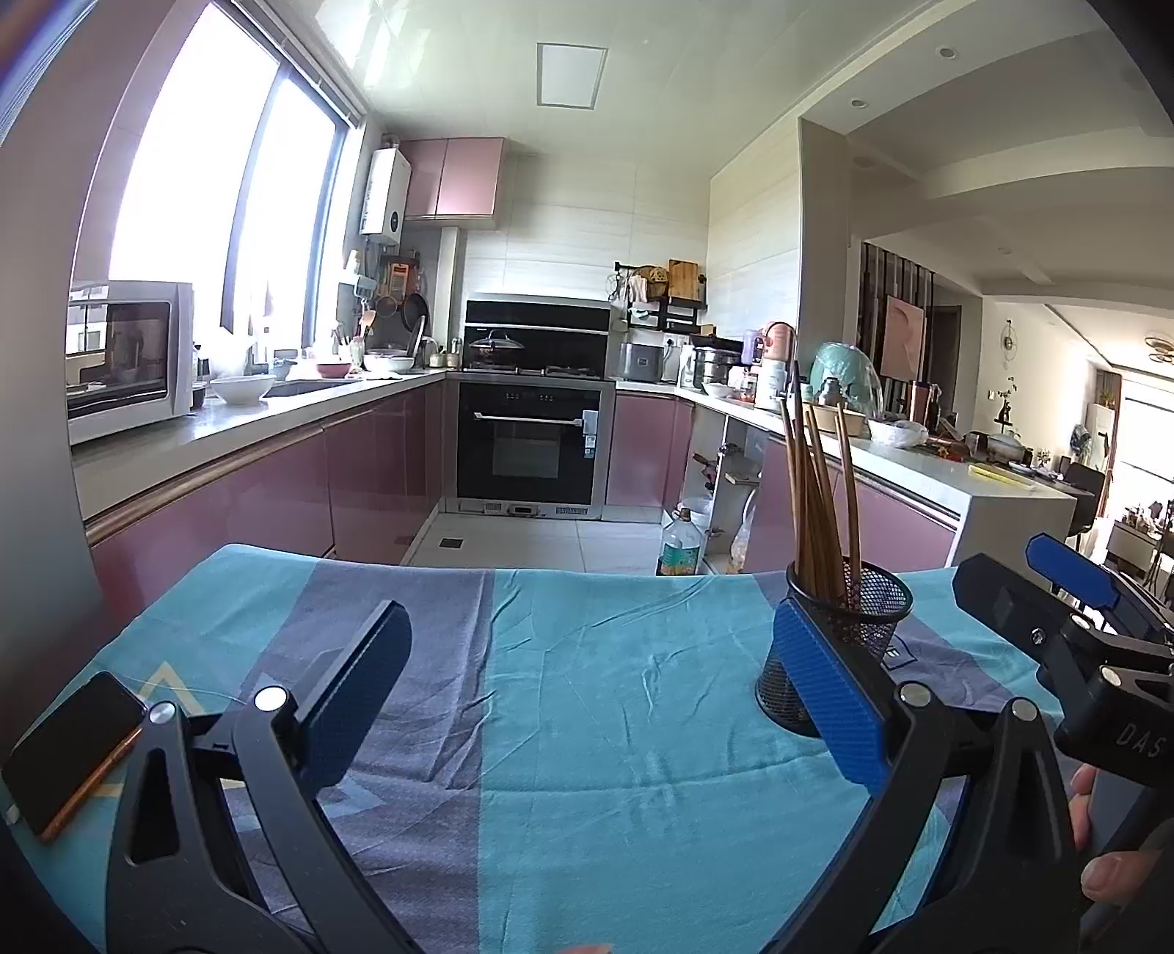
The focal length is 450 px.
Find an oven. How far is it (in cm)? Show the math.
Position in the image: (532, 439)
Edge pixels: (457, 440), (609, 452)
Span in pixels = √((609 - 457)² + (452 - 440)²) = 152 px
Real span ≈ 81.8 cm
Depth = focal length × real span / span in pixels = 450 × 81.8 / 152 = 242.2 cm
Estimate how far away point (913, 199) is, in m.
1.889
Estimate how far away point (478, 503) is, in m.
2.440
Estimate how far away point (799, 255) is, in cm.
161.2
